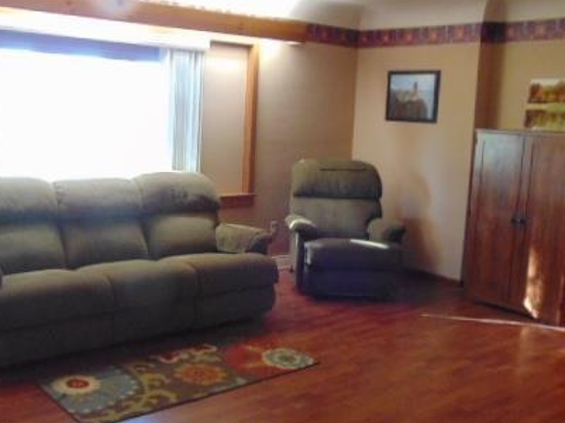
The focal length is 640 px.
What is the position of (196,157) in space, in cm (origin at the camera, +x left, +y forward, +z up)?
(72, 534, 45)

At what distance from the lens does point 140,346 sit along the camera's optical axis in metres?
3.87

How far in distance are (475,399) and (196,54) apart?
333cm

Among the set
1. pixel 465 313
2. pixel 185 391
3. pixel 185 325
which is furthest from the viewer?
pixel 465 313

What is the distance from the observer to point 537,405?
346cm

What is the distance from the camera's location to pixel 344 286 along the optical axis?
510cm

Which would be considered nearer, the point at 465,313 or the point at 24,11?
the point at 24,11

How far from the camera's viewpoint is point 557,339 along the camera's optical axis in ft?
15.0

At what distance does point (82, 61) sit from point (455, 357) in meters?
3.28

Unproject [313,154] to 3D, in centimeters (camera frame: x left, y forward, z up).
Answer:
(-29, 623, 55)

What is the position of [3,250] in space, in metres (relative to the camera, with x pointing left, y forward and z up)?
(1.66, 3.71, -0.23)

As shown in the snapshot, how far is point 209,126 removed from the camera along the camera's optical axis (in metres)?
5.46

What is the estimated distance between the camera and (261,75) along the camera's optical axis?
18.7 feet

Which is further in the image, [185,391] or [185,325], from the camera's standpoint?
[185,325]

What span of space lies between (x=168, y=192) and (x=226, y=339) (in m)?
1.17

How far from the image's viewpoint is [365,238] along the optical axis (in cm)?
540

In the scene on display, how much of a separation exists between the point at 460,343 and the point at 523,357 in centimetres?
38

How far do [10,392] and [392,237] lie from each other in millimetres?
3116

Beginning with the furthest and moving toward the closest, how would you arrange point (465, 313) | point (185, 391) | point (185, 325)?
point (465, 313) > point (185, 325) > point (185, 391)

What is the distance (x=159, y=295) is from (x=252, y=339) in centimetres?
69

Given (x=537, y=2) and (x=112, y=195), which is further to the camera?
(x=537, y=2)

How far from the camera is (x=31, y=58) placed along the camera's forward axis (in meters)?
4.37

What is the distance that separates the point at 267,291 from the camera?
444cm
